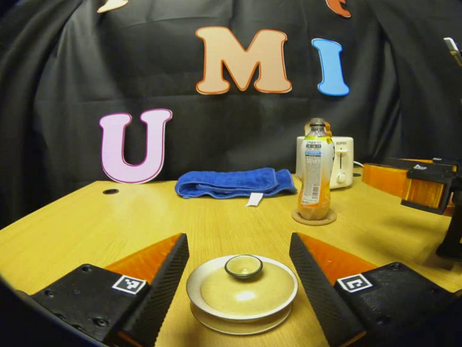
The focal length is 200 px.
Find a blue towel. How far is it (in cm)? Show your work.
Location: (223, 185)
Opposite edges: (175, 186), (292, 180)
Span in the image = sqrt((292 - 175)^2 + (186 - 180)^2) = 117 px
Real span: about 32.8 cm
Distance = focal length * real span / span in the image = 200 * 32.8 / 117 = 56.1 cm
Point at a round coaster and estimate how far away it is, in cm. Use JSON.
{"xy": [329, 217], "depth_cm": 30.7}
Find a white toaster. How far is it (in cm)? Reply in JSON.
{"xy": [343, 142], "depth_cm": 43.2}
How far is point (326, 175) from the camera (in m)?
0.300
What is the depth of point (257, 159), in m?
0.692
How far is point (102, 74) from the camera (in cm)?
57.9
